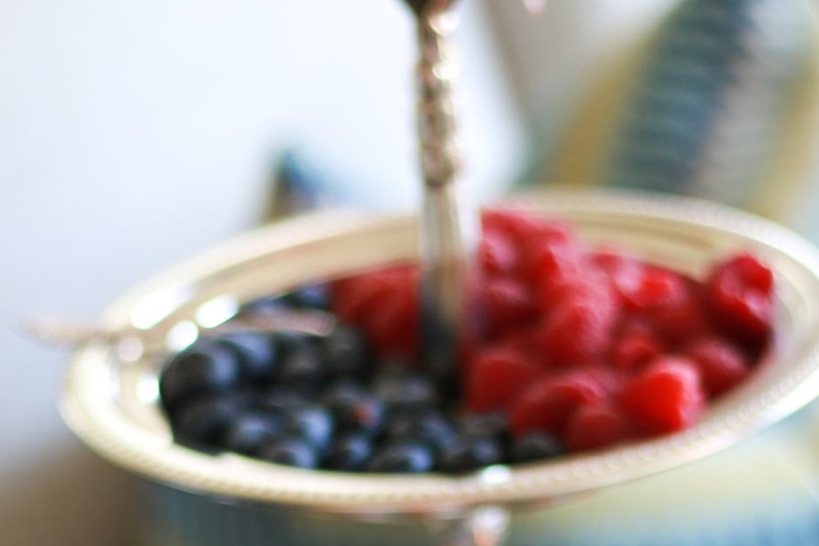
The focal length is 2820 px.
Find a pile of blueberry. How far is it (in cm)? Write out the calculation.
Pixel: (327, 402)
Opposite edges: (164, 369), (560, 453)
Size in the image = sqrt((560 - 164)^2 + (453 - 369)^2) = 405 px
True size ≈ 11.4 cm
Depth = focal length * true size / size in the image = 2820 * 11.4 / 405 = 79.4 cm
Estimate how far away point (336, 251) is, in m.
0.92
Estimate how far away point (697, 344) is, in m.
0.80
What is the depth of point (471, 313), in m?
0.82
